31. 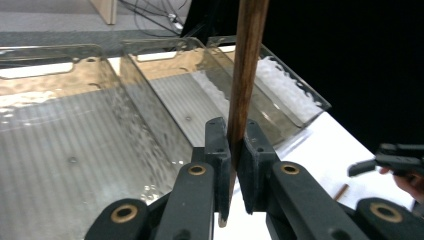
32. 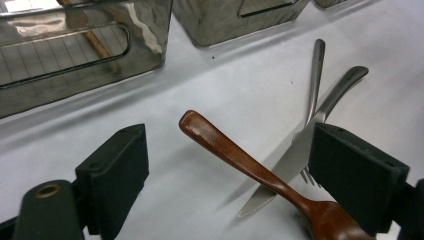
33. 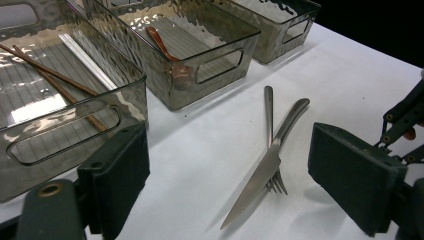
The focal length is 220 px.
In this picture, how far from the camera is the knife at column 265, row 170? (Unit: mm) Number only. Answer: 225
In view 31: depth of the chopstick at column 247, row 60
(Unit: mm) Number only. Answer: 68
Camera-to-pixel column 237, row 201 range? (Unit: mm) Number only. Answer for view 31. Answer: 321
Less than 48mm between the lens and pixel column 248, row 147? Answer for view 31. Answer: No
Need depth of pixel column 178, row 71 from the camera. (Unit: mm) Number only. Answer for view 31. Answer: 456
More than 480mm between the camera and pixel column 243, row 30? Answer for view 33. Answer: No
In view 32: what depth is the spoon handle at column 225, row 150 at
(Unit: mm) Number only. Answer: 143
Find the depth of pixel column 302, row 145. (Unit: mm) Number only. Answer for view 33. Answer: 273
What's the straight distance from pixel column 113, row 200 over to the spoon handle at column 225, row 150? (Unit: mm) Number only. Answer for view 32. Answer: 85
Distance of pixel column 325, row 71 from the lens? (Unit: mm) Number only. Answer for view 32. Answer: 247
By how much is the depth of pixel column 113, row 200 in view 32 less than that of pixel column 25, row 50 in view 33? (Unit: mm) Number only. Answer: 256
